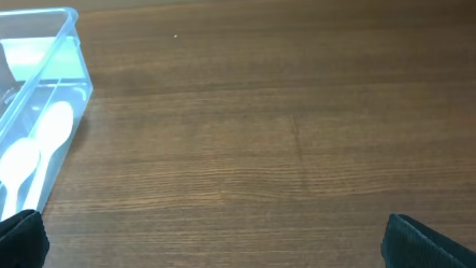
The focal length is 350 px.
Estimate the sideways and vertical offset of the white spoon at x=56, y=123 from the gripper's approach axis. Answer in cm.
It's 16.4 centimetres left and 9.8 centimetres down in the gripper's frame.
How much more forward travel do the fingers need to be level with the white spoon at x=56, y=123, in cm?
Roughly 24.4 centimetres.
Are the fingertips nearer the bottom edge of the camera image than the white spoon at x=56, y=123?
Yes.
